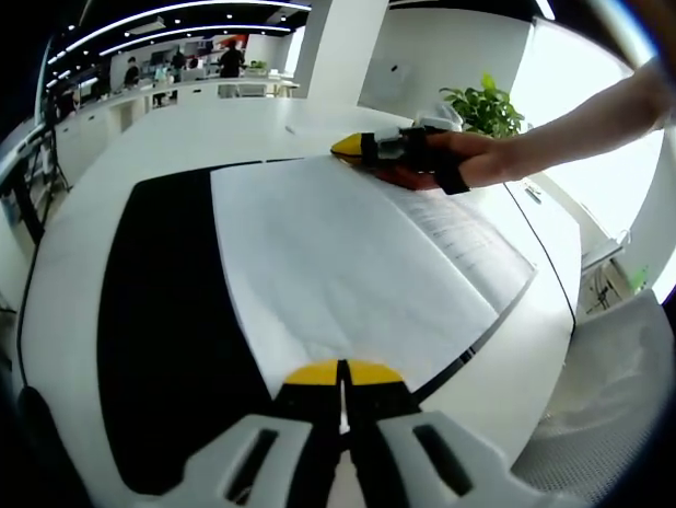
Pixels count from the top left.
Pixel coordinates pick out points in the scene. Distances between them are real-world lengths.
Give me the direct distance from pixel (500, 95) to pixel (340, 204). No need to be exact.
=> 911 millimetres
How much distance separates the camera from pixel (239, 297)? No need to be exact.
=> 137 millimetres
Find the distance between pixel (482, 274) and pixel (452, 76). No need to be exact.
=> 2967 millimetres
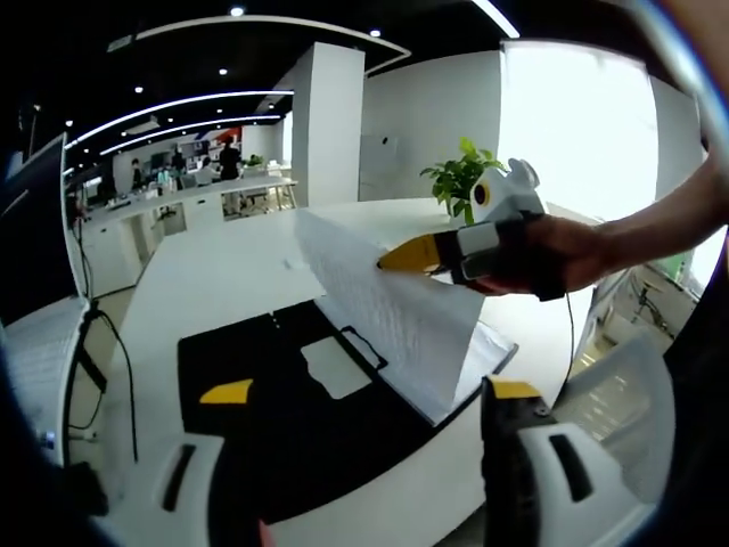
Give me the direct distance from pixel (472, 407) to pixel (419, 181). No need to be exact.
=> 3089 millimetres
How much distance separates the camera from pixel (472, 407)? No need to be exact.
=> 246 millimetres
Find the distance between pixel (423, 147) and pixel (417, 95). No need to be exact.
=> 809 millimetres
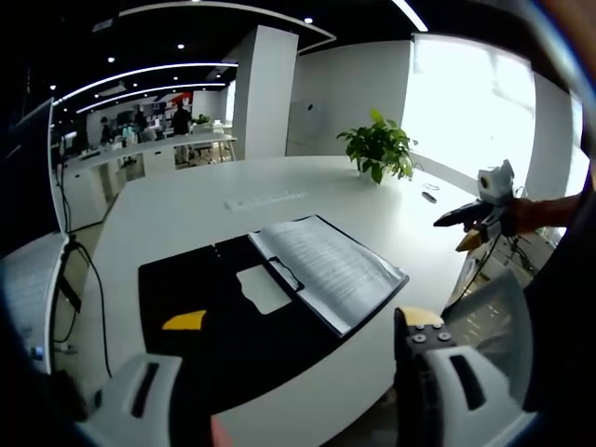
Give me the direct distance from pixel (455, 275) to pixel (352, 287). No need to be exact.
=> 310 millimetres
How much distance separates the camera from pixel (455, 275)? No need to be exact.
=> 374 millimetres
Find the distance between pixel (387, 169) and pixel (443, 128). No need to be exact.
=> 1704 millimetres
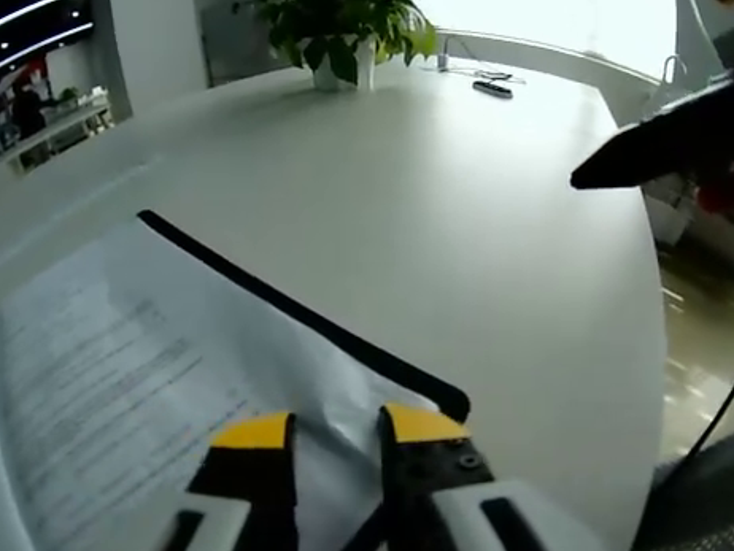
Give me the direct distance from pixel (347, 435) to pixel (78, 104). No need to be exact.
=> 4625 millimetres
How much distance separates the camera from pixel (351, 485)? No need to be exact.
=> 100 millimetres
Find the distance between pixel (351, 485) and pixel (270, 59). No need to be exact.
=> 3147 millimetres
